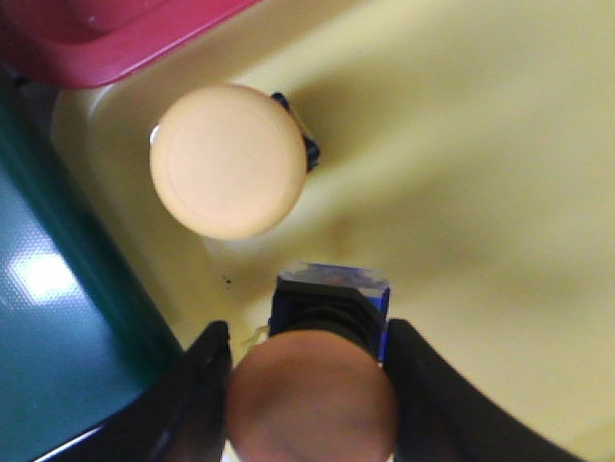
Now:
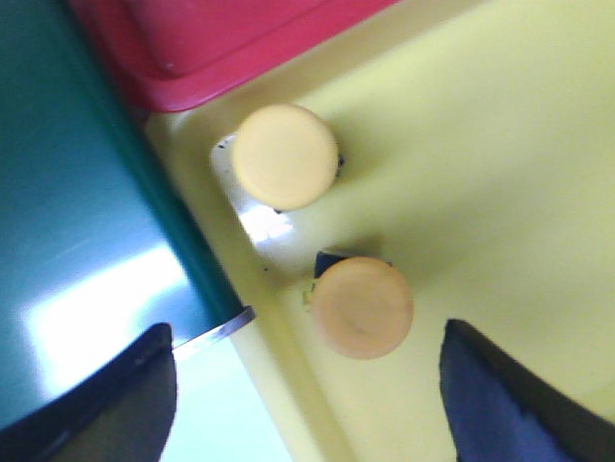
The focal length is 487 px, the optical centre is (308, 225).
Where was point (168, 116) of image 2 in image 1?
[83, 93]
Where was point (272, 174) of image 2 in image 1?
[210, 190]
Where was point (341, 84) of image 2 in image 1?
[319, 40]
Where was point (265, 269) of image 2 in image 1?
[227, 281]
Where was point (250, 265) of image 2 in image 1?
[211, 275]
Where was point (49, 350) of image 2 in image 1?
out of view
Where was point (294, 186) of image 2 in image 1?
[242, 206]
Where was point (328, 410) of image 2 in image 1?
hidden
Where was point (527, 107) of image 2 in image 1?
[563, 65]
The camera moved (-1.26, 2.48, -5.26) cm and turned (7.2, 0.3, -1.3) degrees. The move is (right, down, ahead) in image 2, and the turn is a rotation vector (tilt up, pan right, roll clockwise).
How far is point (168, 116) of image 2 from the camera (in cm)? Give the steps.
In image 1: (83, 93)
Lens distortion: small
Corrected for the turn = (83, 93) rotated by (-7.2, -0.3, 1.3) degrees = (88, 152)
Disparity in x = 88 − 168 = -80 px
Pixels from centre = 88 − 308 = -220 px
Depth = (focal length × move right − pixels from centre × move ahead) ÷ disparity = (487 × (-1.26) − (-220) × (-5.26)) ÷ (-80) = (-613.62 − 1157.2) ÷ (-80) = -1770.82 ÷ (-80) = 22.1 cm
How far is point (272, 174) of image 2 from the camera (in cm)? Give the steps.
In image 1: (210, 190)
Lens distortion: small
Corrected for the turn = (210, 190) rotated by (-7.2, -0.3, 1.3) degrees = (208, 249)
Disparity in y = 249 − 174 = 75 px
Pixels from centre = 249 − 225 = 24 px
Depth = (focal length × move down − pixels from centre × move ahead) ÷ disparity = (487 × 2.48 − 24 × (-5.26)) ÷ 75 = (1207.76 − (-126.24)) ÷ 75 = 1334 ÷ 75 = 17.8 cm
